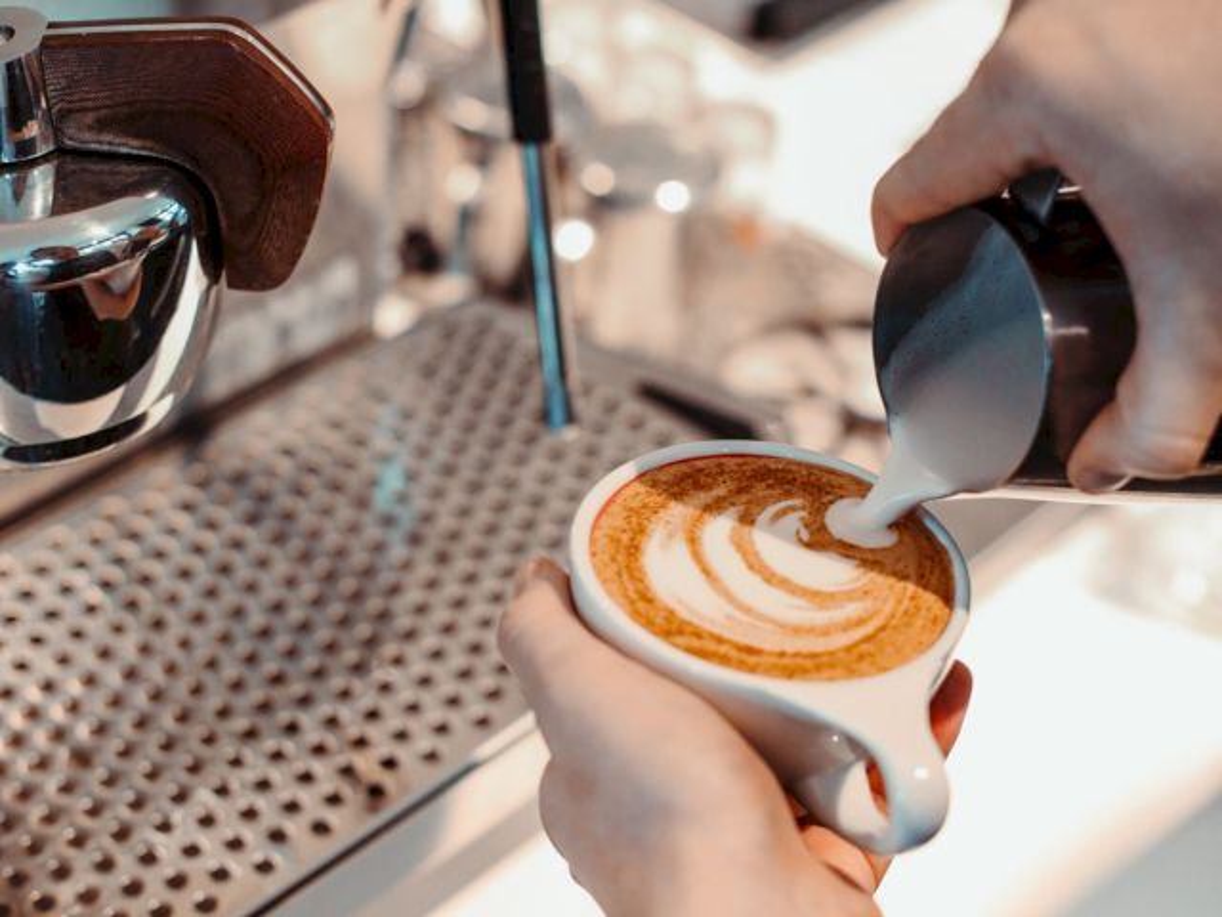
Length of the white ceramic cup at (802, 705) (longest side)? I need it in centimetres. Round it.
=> 12cm
